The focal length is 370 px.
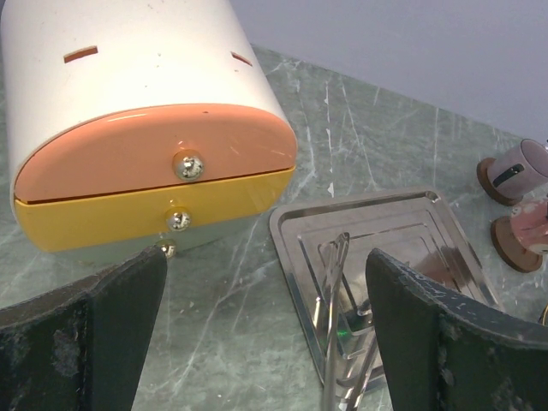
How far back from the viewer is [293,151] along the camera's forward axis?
1.066 feet

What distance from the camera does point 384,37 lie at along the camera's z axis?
678 mm

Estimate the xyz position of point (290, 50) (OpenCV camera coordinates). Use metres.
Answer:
(0.032, -0.296, 0.707)

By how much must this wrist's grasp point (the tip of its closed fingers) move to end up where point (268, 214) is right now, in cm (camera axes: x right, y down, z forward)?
(-0.4, -0.6, 37.0)

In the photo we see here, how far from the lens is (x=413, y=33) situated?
67.0 cm

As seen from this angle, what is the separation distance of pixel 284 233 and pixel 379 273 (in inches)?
15.36

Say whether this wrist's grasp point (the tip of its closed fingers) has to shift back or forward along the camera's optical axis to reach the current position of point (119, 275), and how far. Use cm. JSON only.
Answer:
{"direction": "back", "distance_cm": 4.3}

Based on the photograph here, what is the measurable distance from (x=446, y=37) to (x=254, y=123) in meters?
0.58

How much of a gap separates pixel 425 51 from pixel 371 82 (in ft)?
0.38

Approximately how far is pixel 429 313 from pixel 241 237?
0.41 meters

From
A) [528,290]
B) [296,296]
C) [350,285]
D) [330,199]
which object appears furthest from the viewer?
[528,290]

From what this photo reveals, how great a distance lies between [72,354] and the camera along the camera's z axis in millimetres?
82

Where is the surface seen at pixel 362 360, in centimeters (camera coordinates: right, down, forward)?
(11.2, 19.6, 46.1)

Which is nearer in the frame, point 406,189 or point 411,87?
point 406,189

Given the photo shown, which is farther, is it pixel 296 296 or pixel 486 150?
pixel 486 150

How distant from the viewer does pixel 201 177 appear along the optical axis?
0.976 feet

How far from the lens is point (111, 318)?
3.96 inches

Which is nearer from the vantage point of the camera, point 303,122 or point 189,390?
point 189,390

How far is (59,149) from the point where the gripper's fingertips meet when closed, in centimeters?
15.4

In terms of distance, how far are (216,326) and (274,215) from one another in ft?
0.55

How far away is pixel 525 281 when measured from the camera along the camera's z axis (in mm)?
638

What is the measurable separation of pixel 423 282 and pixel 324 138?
549 mm

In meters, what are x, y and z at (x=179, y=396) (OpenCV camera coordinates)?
(-0.097, 0.196, 0.378)

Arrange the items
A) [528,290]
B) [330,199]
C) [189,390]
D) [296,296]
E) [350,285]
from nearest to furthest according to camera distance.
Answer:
1. [189,390]
2. [296,296]
3. [350,285]
4. [330,199]
5. [528,290]

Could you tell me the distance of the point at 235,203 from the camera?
0.36m

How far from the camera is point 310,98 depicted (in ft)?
2.21

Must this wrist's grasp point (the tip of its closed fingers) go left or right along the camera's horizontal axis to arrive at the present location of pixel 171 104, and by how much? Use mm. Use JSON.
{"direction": "left", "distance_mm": 60}
